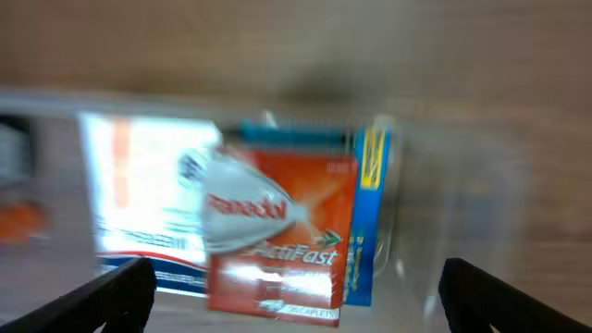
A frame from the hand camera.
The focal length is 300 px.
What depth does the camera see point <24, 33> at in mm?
201

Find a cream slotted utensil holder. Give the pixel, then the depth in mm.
No cream slotted utensil holder in this image

